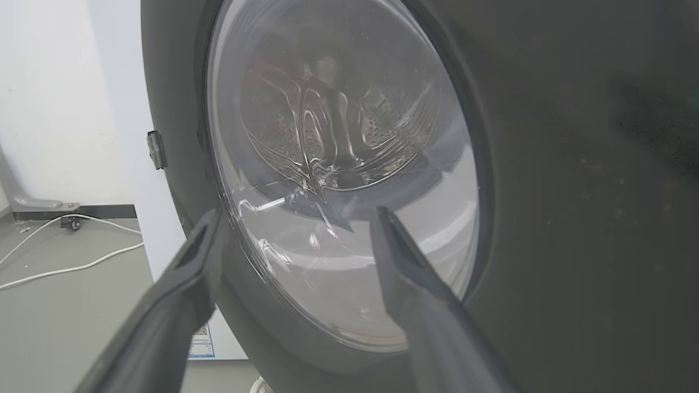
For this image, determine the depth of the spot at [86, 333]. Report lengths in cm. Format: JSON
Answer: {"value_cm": 70.7}
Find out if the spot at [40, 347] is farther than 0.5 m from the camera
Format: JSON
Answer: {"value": true}
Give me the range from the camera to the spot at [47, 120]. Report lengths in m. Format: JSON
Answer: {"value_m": 0.948}
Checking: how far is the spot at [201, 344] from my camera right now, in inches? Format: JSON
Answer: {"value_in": 24.0}
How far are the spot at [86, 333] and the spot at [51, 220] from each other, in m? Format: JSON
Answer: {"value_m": 0.587}
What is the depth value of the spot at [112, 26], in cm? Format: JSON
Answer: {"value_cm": 37.5}
